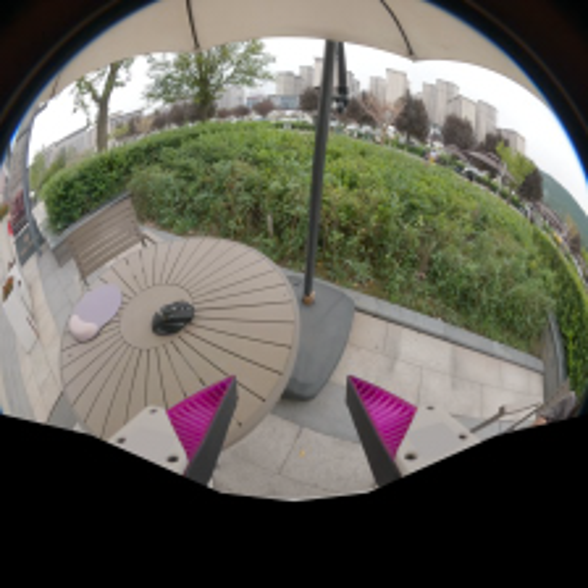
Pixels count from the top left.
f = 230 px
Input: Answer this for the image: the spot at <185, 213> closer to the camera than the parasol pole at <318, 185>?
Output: no
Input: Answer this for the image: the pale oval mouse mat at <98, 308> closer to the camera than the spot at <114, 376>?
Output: no
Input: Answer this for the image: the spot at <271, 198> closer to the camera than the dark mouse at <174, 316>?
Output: no
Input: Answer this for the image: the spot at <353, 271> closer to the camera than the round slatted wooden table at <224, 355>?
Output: no
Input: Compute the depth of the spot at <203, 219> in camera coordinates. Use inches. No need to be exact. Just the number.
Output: 89
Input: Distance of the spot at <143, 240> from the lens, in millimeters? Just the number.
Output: 1161
